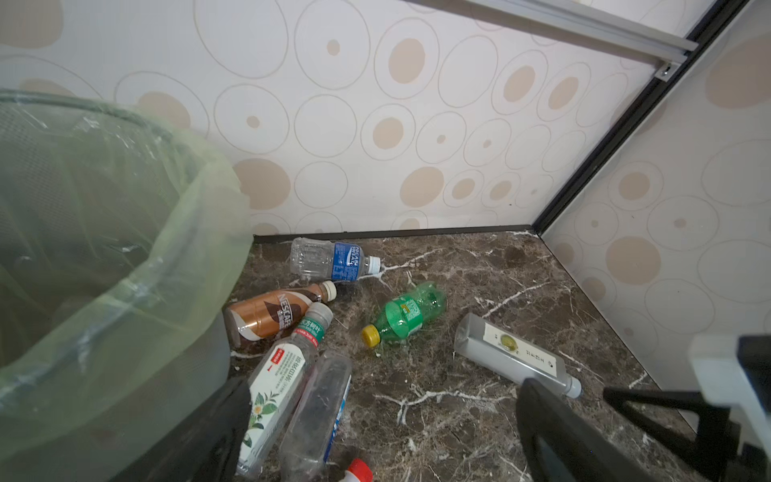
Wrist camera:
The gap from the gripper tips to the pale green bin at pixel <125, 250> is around 15.1in.
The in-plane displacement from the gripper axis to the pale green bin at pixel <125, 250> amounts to 12.0in left and 2.6in down.
